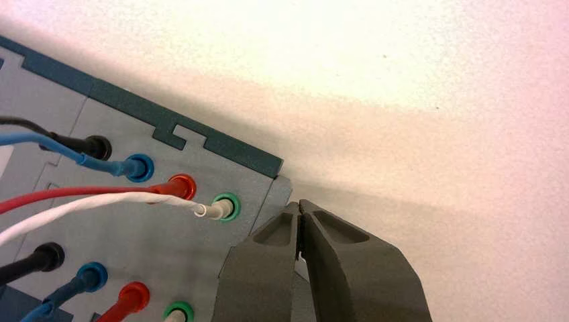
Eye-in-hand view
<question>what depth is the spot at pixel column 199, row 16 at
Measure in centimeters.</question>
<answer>The depth is 22.8 cm.</answer>
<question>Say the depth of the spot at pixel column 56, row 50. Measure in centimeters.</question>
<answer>Depth: 23.0 cm.</answer>
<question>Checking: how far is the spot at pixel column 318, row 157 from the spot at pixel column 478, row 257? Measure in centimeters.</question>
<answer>It's about 14.8 cm.</answer>
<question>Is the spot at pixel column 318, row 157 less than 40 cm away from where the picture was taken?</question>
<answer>yes</answer>
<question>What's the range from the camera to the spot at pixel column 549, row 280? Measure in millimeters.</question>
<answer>The camera is 219 mm from the spot at pixel column 549, row 280.</answer>
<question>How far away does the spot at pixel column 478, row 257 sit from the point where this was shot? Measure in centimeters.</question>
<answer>Roughly 22.1 cm.</answer>
